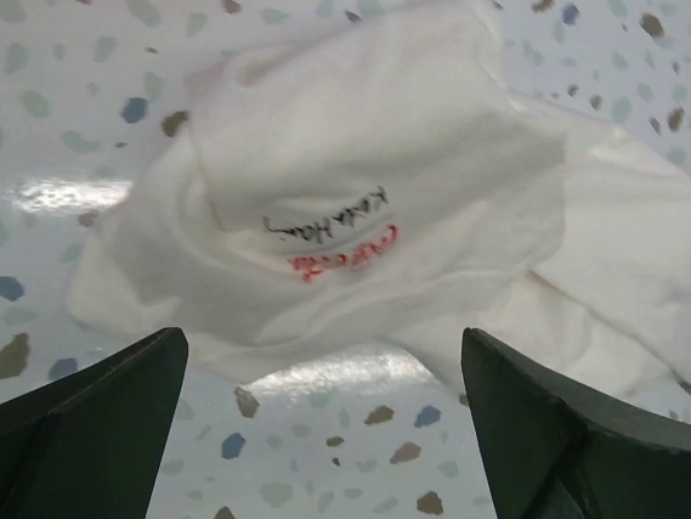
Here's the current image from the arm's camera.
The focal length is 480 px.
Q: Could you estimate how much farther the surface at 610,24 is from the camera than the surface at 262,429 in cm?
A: 6.0
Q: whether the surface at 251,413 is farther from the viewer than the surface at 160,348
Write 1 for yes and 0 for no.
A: 1
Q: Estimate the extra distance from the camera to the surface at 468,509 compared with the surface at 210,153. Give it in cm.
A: 12.4
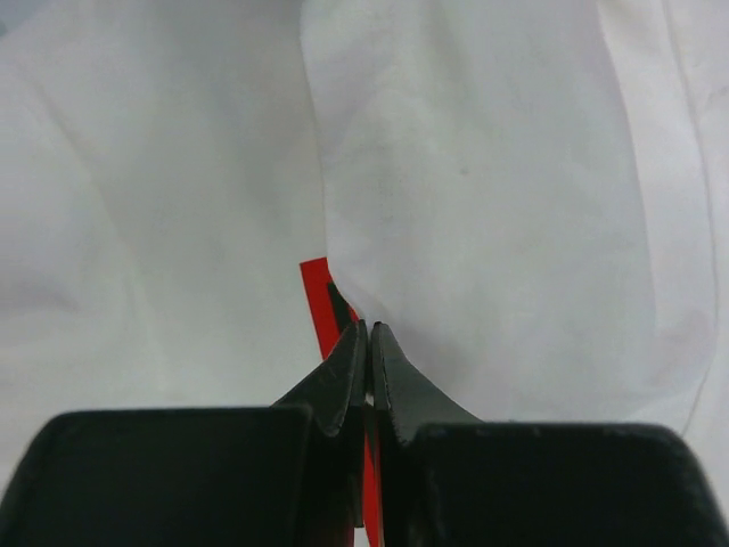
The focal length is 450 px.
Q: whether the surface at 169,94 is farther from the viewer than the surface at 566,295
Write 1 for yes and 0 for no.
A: 1
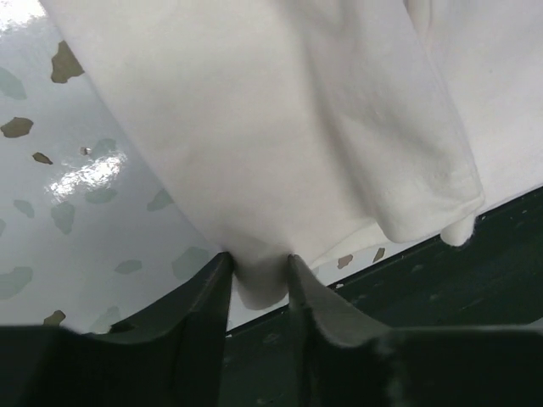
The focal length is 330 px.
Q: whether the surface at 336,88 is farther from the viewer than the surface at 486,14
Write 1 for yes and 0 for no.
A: 0
